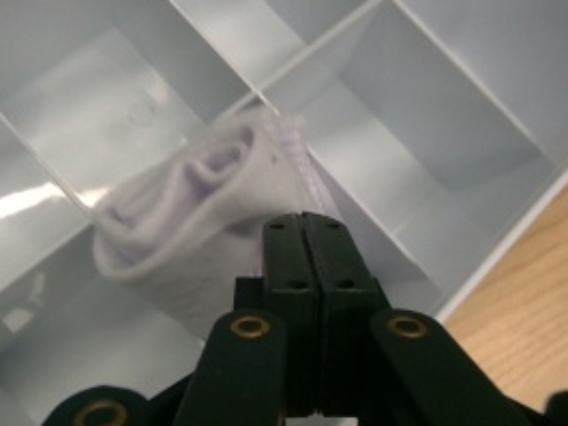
Work out whether point 114,105 or point 279,332 is the more distant one.
point 114,105

am i right that point 91,330 is further from camera than point 324,105
no

how much deeper in the frame is point 389,82 than point 140,322
(in centimeters) Digits only.
3.6

I want to know how far point 146,335 is from the camera. (in centimeters) Digits only.
21.1

Estimate the true distance between point 146,335 and point 140,322. (in centimeters) Digits only.
0.7

